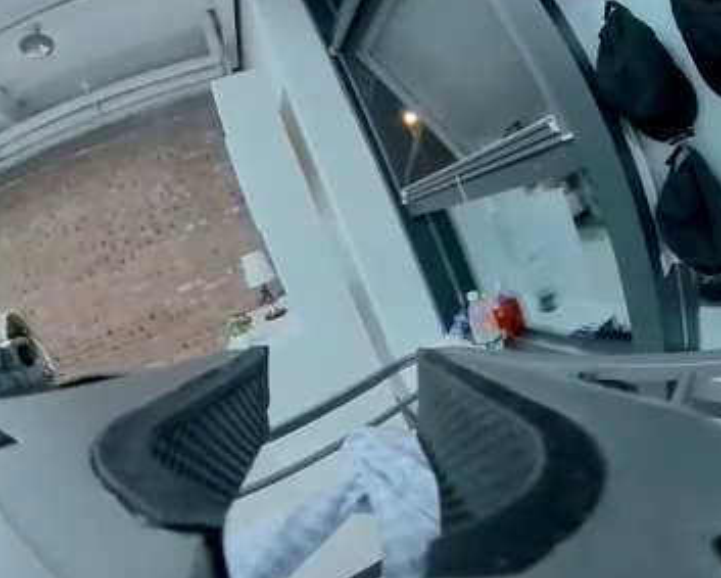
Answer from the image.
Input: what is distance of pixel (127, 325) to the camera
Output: 202.7 cm.
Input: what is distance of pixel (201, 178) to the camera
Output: 205.6 cm.
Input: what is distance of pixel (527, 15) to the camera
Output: 40.5 cm.
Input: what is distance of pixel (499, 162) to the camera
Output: 73.5 cm.
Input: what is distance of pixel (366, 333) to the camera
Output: 138.3 cm.
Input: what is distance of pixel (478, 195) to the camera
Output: 87.8 cm.
